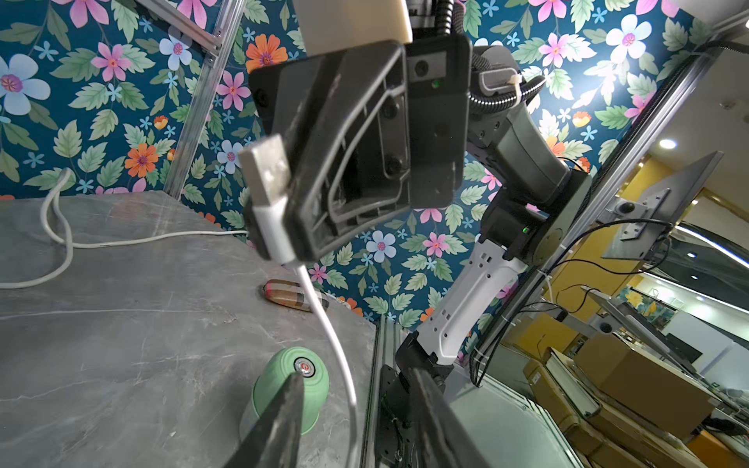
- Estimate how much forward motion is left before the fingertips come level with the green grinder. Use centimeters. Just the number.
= 16.1
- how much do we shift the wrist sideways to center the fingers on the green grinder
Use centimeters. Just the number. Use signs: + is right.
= -8.5
